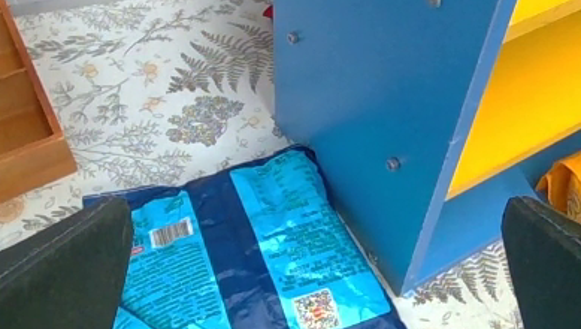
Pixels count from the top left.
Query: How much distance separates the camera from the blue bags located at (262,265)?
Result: 462 mm
